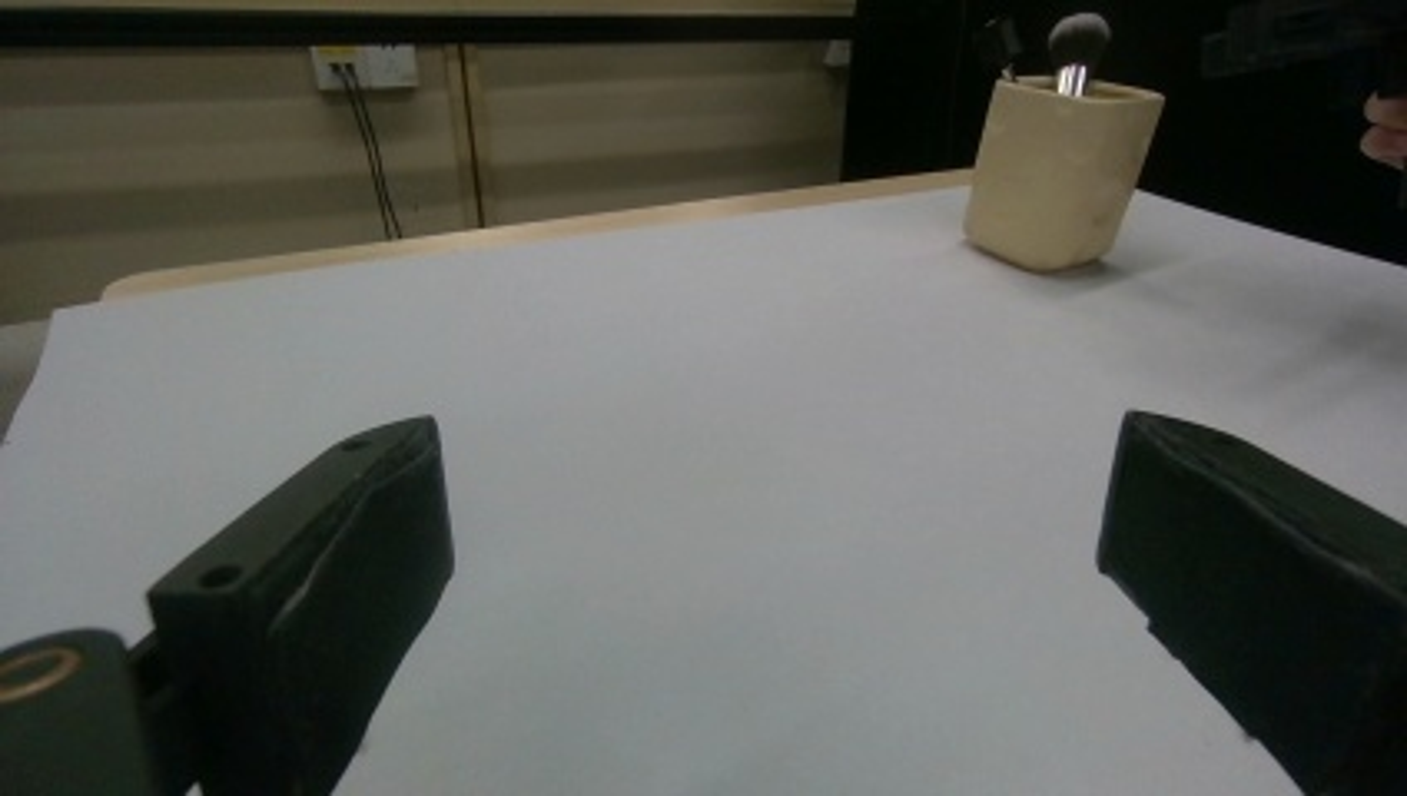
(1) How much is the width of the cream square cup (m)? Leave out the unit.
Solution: 0.096
